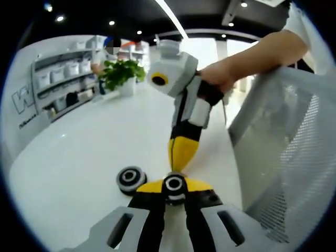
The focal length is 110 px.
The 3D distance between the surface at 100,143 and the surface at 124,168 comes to 14.7 cm.
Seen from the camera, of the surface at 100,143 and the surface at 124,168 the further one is the surface at 100,143.
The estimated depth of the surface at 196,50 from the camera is 402.1 cm.
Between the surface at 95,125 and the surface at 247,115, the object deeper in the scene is the surface at 95,125.
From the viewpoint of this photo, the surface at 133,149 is 21.5 cm away.
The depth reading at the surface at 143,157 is 19.3 cm.
